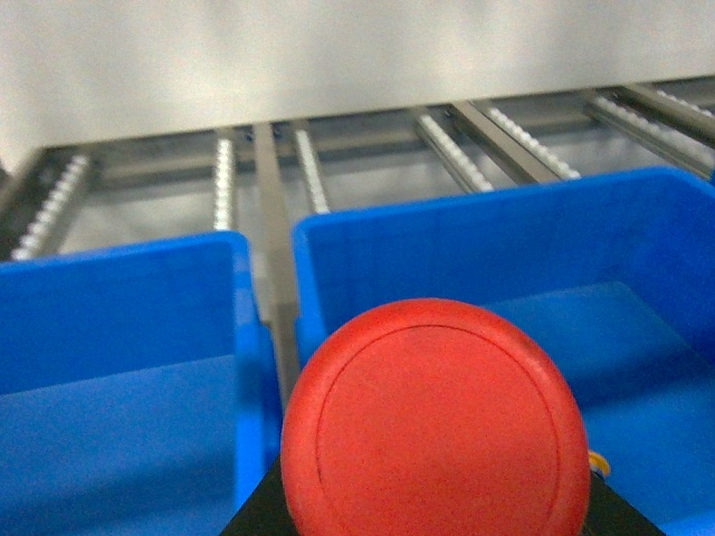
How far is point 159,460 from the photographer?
0.415m

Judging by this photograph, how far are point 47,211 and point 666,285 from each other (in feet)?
3.078

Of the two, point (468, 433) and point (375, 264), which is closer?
point (468, 433)

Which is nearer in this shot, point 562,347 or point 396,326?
point 396,326

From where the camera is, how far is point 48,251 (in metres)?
0.718

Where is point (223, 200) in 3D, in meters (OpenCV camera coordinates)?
(-0.247, -0.131, 0.799)

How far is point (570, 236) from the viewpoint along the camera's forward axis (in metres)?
0.499

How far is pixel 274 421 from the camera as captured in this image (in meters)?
0.292

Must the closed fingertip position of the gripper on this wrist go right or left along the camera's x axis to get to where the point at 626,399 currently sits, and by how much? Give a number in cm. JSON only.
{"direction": "right", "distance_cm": 26.0}

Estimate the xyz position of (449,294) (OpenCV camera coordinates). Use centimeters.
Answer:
(9.8, 2.3, 51.2)

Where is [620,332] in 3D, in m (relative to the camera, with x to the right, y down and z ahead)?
(0.295, 0.067, 0.510)

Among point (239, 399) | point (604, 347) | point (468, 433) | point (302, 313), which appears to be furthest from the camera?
point (604, 347)

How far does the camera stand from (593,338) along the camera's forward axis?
19.88 inches

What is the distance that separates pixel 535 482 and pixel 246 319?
0.971ft

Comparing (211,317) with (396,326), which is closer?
(396,326)

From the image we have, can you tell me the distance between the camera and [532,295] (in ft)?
1.804

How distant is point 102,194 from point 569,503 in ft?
3.647

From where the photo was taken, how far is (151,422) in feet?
1.442

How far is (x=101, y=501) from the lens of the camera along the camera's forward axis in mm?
391

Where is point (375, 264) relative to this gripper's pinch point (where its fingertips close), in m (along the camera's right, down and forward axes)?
(0.004, -0.033, 0.358)

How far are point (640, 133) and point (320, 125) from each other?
2.346 ft

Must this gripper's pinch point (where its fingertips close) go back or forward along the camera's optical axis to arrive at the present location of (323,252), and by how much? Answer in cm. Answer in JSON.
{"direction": "forward", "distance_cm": 33.3}

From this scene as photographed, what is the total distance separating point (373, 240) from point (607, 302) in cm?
31.2

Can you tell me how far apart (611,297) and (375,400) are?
1.874 ft

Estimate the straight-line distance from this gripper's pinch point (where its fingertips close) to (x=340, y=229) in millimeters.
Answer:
331

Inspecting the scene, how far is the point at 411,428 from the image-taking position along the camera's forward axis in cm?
6.3

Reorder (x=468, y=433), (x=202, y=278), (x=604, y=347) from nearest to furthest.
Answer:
(x=468, y=433) < (x=202, y=278) < (x=604, y=347)
